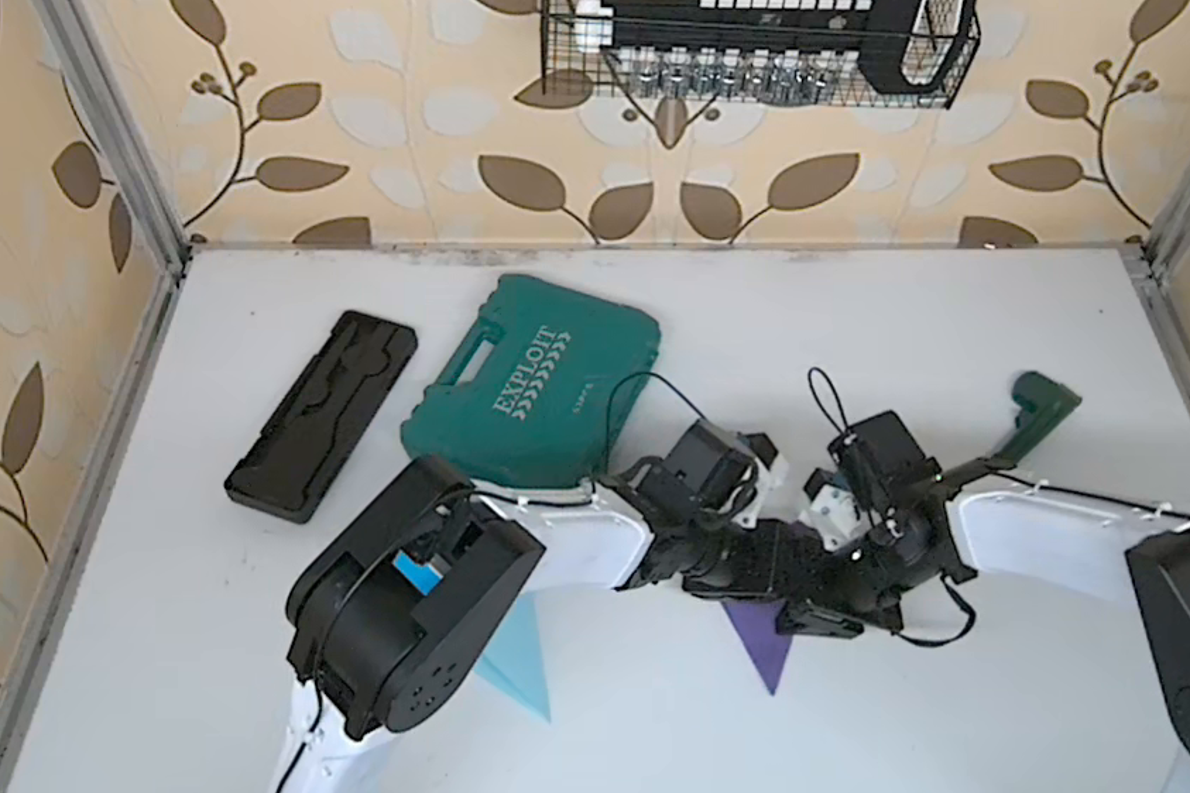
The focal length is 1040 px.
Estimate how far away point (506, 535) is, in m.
0.564
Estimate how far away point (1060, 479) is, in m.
1.022
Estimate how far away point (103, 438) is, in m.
1.127
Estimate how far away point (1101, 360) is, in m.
1.134
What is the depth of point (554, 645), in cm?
92.6
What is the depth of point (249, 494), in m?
1.000
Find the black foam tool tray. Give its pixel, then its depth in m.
(302, 450), 1.035 m
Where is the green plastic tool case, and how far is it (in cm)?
(537, 384), 104.3 cm
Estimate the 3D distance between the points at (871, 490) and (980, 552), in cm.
12.1
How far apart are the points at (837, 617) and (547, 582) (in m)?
0.311
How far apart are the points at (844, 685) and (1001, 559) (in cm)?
27.1
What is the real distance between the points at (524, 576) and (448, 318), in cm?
63.7
